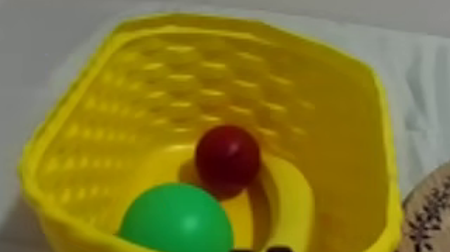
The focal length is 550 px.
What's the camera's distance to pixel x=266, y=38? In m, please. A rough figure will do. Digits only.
0.39
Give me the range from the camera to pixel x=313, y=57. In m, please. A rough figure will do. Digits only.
0.39
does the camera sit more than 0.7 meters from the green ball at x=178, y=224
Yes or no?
No
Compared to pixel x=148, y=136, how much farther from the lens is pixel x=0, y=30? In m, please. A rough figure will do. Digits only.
0.17
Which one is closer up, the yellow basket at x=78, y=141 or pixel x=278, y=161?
yellow basket at x=78, y=141
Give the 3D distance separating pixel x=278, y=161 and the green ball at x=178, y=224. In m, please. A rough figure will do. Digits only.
0.13
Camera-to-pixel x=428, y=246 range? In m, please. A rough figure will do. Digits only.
0.36
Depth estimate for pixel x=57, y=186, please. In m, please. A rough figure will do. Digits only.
0.28
